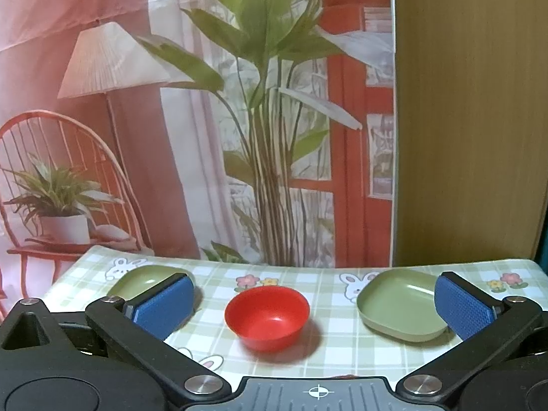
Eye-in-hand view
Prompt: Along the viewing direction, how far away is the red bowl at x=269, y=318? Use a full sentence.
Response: The range from the camera to the red bowl at x=269, y=318 is 0.53 m.

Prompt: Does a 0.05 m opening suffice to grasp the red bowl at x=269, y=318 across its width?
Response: no

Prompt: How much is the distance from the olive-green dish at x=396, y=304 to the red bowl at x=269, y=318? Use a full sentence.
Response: The olive-green dish at x=396, y=304 and the red bowl at x=269, y=318 sit about 0.20 m from each other.

